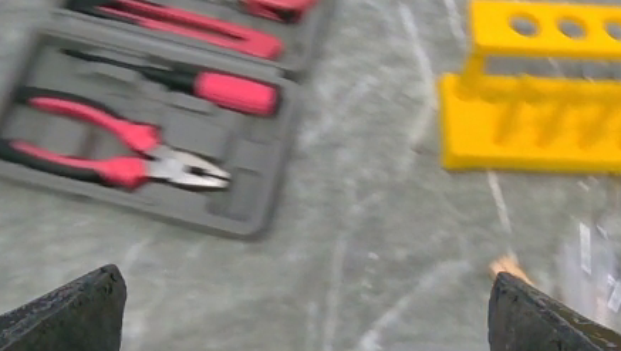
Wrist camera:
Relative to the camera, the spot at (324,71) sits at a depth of 482 mm.
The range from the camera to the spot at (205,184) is 415 mm.
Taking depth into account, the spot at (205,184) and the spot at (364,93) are 145 mm apart.
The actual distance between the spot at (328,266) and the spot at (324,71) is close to 156 mm.
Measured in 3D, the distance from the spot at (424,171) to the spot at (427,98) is 63 mm.
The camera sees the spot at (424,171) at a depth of 453 mm.
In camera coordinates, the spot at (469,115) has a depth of 454 mm.
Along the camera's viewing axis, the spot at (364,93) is 477 mm out.
